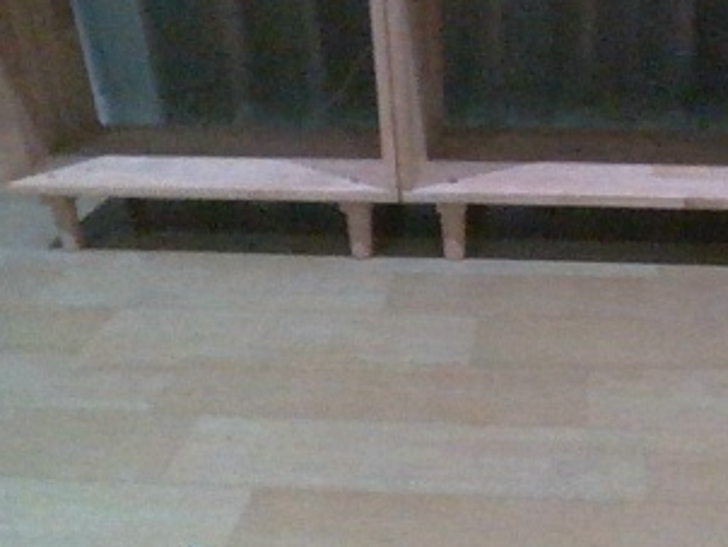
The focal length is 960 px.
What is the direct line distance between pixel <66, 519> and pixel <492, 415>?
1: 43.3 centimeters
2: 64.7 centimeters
1
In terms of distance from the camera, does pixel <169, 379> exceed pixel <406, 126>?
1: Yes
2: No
2
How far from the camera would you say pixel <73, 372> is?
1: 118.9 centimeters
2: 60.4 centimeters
1
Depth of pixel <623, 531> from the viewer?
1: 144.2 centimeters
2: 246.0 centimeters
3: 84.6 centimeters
3
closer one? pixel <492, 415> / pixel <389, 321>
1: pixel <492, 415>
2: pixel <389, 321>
1
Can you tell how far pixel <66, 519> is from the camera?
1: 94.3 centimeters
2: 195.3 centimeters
1
